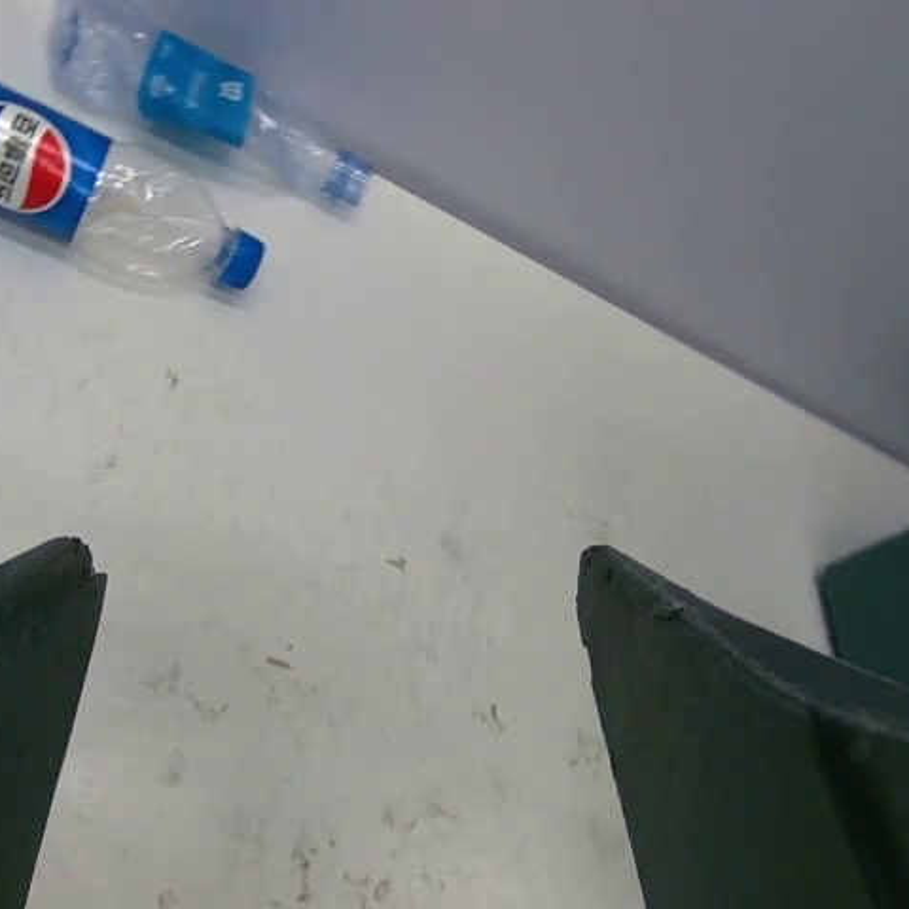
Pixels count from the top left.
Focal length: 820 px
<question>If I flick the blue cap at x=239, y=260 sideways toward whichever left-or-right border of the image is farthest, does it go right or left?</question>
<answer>Right.</answer>
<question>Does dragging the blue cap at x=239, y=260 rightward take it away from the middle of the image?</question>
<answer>No.</answer>
